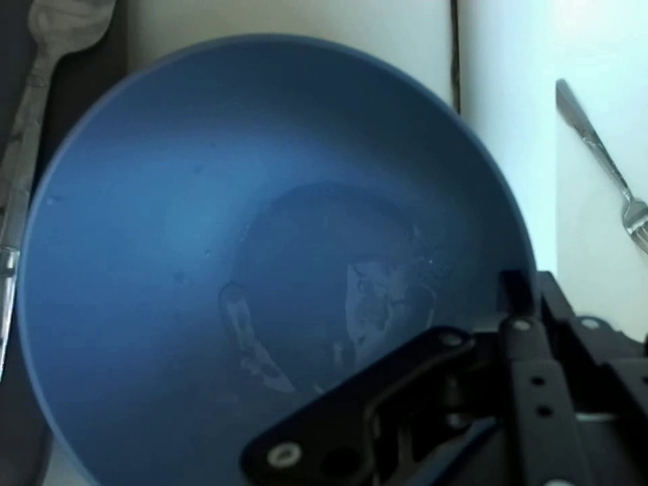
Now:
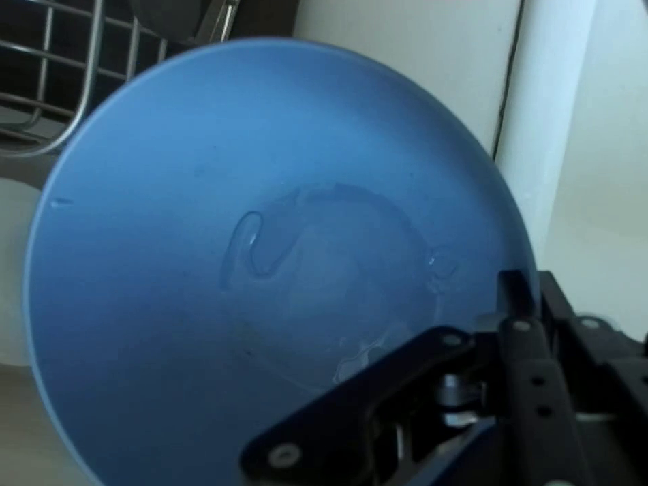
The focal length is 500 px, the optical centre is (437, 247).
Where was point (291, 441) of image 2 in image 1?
on the gripper
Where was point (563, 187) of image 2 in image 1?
hidden
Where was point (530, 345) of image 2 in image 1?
on the gripper
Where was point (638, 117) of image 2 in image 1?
[586, 237]
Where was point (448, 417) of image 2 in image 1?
moved
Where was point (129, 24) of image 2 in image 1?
out of view
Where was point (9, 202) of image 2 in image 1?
out of view
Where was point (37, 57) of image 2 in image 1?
out of view
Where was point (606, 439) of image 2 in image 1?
on the gripper
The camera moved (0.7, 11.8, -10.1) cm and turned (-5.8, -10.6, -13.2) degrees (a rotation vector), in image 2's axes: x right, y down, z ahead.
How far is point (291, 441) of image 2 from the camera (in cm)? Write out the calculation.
Match in image 1: it moves with the camera, so can't triangulate
Estimated depth ≈ 8.8 cm
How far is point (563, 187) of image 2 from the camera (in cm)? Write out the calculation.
Match in image 1: hidden, so can't triangulate
Estimated depth ≈ 51.3 cm
